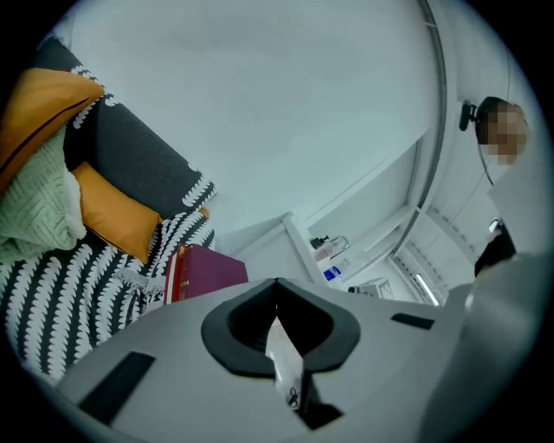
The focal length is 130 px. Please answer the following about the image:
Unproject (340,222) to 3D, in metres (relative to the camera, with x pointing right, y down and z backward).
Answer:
(0.679, 0.057, -1.251)

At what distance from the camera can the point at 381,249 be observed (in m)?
2.334

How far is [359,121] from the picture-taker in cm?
51.7

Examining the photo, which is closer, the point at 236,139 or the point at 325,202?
the point at 236,139

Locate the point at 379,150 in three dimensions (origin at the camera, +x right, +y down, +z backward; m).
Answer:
(0.695, -0.439, -0.669)

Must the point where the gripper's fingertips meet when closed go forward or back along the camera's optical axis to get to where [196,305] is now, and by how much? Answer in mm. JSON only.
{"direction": "back", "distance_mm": 49}

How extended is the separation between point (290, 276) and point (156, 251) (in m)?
0.568

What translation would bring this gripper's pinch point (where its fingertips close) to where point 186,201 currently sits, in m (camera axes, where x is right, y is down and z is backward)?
(-0.332, -0.113, -0.319)

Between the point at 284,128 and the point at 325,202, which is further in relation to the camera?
the point at 325,202

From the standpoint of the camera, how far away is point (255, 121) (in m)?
0.419

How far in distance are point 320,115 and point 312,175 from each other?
28.9 centimetres

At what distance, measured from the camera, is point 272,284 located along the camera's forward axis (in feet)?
0.312

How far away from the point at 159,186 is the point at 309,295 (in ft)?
1.720

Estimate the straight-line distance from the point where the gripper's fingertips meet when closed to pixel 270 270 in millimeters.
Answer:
596

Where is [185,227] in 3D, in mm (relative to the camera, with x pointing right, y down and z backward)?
(-293, 33, -384)

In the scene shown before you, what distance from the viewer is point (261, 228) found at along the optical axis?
786 mm

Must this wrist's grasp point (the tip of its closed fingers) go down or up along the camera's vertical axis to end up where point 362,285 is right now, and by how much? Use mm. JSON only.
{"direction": "down", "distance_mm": 100}

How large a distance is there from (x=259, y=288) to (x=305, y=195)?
685 mm

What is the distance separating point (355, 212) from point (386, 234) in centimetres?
125.7

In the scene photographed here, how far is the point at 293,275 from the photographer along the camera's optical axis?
572 mm

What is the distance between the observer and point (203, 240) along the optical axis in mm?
391

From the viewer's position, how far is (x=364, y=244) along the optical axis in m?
1.938

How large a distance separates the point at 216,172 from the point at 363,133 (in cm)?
77.9

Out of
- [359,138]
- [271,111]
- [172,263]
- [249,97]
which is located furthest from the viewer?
[359,138]

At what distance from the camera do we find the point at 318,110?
0.445m

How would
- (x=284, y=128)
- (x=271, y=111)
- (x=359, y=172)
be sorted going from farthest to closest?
(x=359, y=172), (x=284, y=128), (x=271, y=111)
